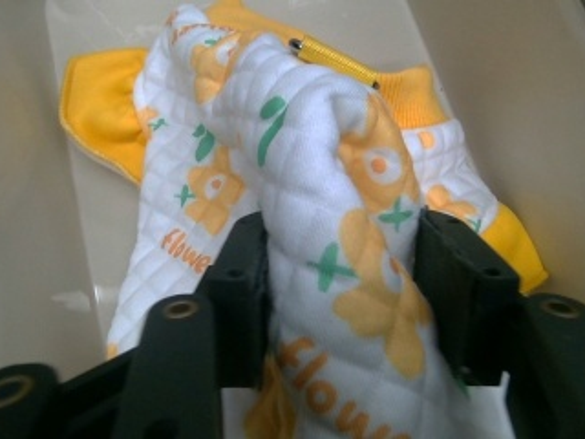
Operator: From where the camera stands, is the surface at (234,278) or the surface at (106,171) closer?
Robot: The surface at (234,278).
Operator: From where the camera stands, is the surface at (11,330) or the surface at (83,26) closer?
Robot: The surface at (11,330).
Operator: From where the camera stands, is the surface at (77,132) or the surface at (152,266) closer?
Robot: The surface at (152,266).
Operator: Distance of the surface at (490,242) relative to the surface at (234,278)?
Robot: 4.4 in.
Operator: So how far is the surface at (106,171) from the surface at (77,132)?
Robot: 0.8 in.
Operator: How far is the surface at (152,266) away from the surface at (11,330)?
Robot: 1.7 in.
